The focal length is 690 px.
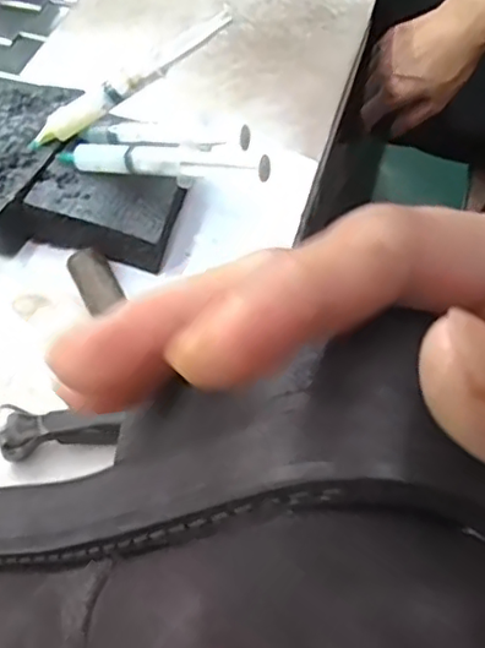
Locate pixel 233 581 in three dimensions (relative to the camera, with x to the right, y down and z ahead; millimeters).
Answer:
(-2, 47, 125)

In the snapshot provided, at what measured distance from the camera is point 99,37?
57.0 cm

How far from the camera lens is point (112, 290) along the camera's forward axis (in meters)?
0.41

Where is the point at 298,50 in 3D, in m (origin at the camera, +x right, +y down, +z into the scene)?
(0.047, -0.229, 0.573)

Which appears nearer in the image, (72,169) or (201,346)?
(201,346)

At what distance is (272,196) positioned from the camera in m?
0.47

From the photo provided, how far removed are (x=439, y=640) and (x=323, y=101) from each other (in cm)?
48.1

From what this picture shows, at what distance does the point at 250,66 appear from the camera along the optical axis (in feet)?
1.83

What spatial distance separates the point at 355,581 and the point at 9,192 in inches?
14.59

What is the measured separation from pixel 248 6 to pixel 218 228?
0.26 meters

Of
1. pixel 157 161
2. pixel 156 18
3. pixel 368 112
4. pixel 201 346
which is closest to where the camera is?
pixel 201 346

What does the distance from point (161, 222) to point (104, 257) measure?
4.3cm

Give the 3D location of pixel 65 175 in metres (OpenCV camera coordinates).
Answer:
(-0.112, -0.094, 0.437)

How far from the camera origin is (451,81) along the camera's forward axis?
633 mm

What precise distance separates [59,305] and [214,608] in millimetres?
318

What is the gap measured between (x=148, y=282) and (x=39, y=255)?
0.07 metres

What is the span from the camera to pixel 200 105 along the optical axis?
0.53 meters

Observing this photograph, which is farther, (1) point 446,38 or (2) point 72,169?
(1) point 446,38

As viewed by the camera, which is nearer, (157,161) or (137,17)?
(157,161)

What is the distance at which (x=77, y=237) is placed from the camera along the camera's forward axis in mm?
430

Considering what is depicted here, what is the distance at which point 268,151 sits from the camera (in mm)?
506

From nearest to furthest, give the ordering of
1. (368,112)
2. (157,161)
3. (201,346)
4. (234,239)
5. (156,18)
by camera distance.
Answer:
(201,346) → (157,161) → (234,239) → (156,18) → (368,112)

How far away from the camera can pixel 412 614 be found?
112 millimetres
